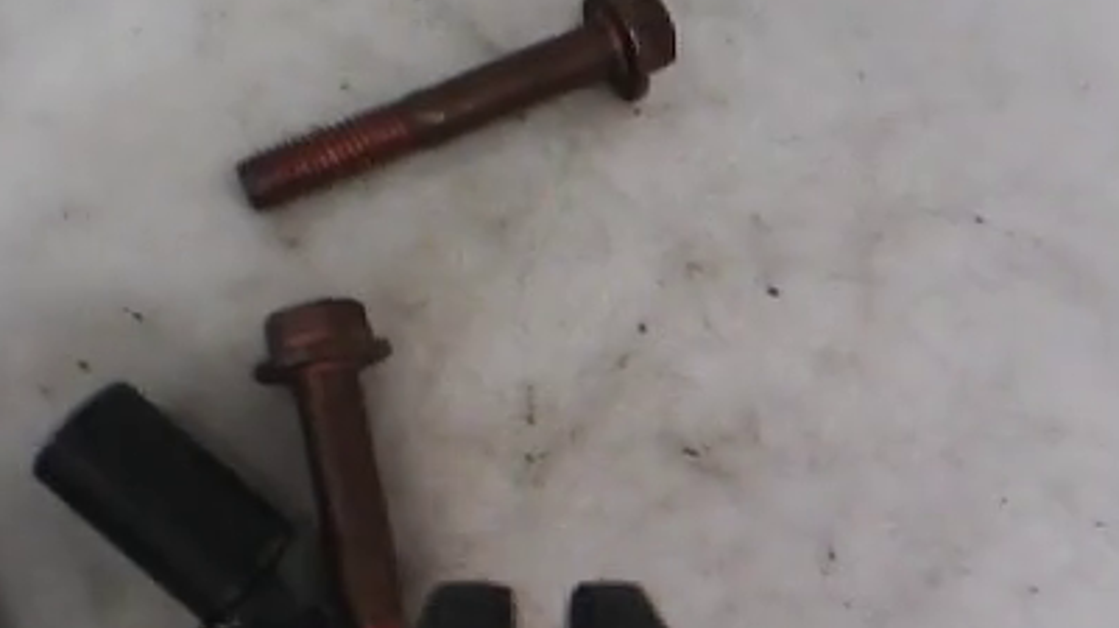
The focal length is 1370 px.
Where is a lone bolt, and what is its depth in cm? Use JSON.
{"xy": [456, 107], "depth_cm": 22.0}
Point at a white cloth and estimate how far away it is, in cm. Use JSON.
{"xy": [961, 244], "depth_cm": 23.8}
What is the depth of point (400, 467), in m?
0.210
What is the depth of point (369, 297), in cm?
21.8
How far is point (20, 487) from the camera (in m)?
0.200
